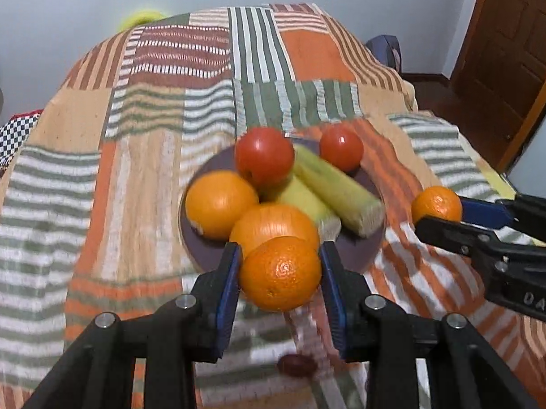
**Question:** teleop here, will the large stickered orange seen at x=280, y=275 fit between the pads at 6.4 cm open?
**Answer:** yes

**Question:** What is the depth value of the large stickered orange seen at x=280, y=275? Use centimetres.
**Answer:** It's 10.0 cm away.

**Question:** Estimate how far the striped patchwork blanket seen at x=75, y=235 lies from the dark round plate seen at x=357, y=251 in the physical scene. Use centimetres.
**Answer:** Close to 28.4 cm.

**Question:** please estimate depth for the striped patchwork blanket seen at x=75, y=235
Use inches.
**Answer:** About 8.9 in.

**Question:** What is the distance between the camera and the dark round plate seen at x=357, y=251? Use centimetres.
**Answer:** 22.8 cm or so.

